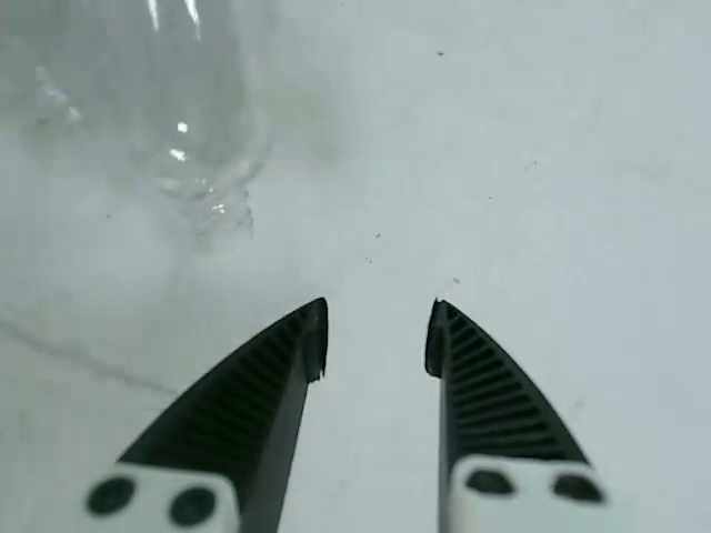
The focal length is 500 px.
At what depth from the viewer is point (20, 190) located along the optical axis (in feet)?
0.497

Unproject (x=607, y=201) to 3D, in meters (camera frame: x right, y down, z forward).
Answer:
(0.087, -0.024, 0.182)

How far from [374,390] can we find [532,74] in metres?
0.124

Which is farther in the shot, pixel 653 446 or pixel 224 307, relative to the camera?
pixel 653 446

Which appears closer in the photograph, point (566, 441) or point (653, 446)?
point (566, 441)

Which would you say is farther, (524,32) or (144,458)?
(524,32)

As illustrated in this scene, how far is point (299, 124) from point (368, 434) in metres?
0.120

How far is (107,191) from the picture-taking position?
0.511 ft

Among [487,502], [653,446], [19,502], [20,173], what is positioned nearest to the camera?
[487,502]

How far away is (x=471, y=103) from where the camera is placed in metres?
0.163

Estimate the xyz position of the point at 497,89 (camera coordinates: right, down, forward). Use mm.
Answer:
(43, -58, 163)

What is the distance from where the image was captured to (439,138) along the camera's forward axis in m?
0.165

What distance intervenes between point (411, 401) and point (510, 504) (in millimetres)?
124

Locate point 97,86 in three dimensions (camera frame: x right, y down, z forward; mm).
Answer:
(-78, -53, 146)

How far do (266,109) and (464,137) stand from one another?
65mm

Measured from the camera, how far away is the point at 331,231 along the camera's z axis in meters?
0.170

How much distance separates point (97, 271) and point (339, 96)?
0.314 feet

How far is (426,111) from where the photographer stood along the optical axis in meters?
0.162

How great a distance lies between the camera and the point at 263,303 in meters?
0.174

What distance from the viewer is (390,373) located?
0.191 m

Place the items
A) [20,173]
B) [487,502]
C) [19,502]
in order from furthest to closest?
1. [19,502]
2. [20,173]
3. [487,502]

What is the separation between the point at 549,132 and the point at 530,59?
0.025 metres

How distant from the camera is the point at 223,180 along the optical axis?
160 millimetres
